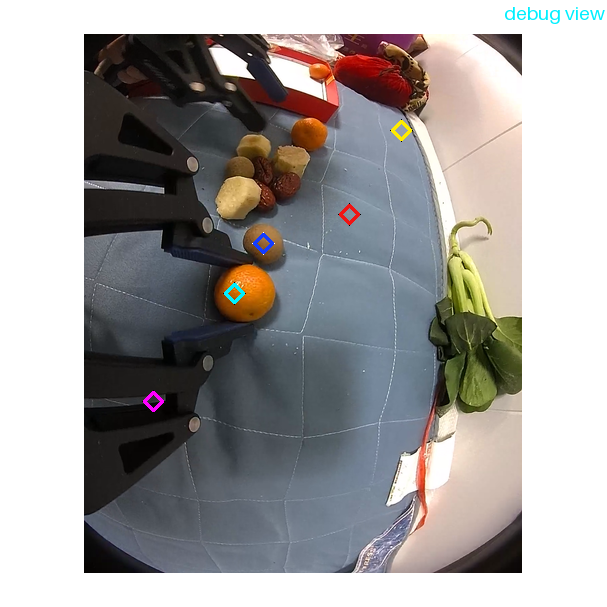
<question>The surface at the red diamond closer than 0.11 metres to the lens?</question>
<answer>No</answer>
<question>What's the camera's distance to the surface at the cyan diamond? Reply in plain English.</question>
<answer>In camera coordinates, the surface at the cyan diamond has a depth of 0.102 metres.</answer>
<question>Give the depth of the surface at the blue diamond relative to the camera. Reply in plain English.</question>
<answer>Measured from the camera, the surface at the blue diamond is 0.120 metres away.</answer>
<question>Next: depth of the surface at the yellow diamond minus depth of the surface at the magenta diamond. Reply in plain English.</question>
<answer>The distance from the camera to the surface at the yellow diamond minus the distance to the surface at the magenta diamond comes out to 0.155 metres.</answer>
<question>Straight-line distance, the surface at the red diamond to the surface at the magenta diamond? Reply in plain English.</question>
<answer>A string stretched from the surface at the red diamond to the surface at the magenta diamond would measure 0.201 metres.</answer>
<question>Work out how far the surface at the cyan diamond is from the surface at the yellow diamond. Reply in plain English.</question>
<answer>The estimated distance from the surface at the yellow diamond to the surface at the cyan diamond is 0.379 metres.</answer>
